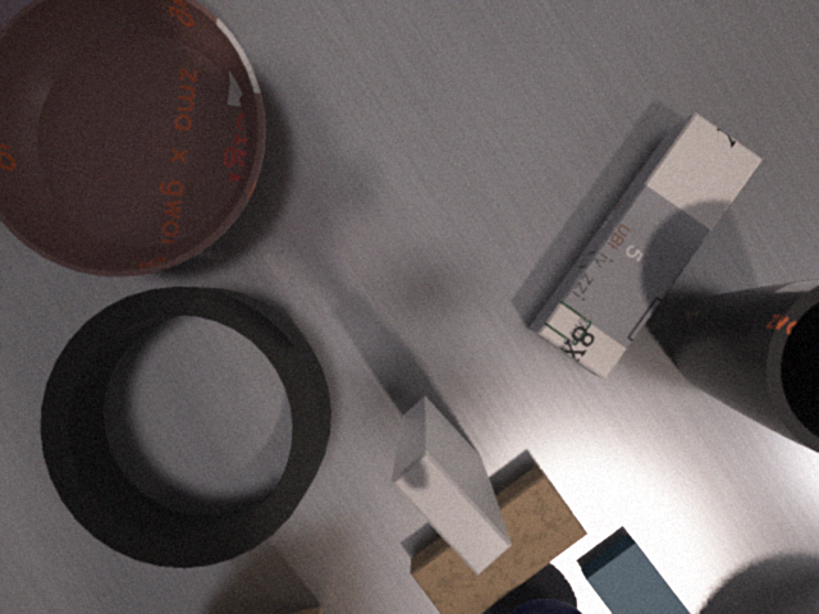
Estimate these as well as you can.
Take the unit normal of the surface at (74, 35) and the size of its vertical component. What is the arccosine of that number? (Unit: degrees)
55

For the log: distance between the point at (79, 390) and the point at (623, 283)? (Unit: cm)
19

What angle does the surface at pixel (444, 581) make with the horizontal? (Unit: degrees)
0

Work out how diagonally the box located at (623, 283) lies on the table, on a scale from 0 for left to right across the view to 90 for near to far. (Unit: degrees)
55

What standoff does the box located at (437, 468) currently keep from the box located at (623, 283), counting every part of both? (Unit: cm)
4

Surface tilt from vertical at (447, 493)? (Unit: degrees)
90

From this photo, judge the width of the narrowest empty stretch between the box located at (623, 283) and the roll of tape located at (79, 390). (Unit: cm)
8

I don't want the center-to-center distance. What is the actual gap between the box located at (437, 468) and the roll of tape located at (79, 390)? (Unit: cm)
3

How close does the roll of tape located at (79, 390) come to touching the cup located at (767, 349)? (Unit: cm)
13

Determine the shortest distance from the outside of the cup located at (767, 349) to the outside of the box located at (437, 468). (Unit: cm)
7

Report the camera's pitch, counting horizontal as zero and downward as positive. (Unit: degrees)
88

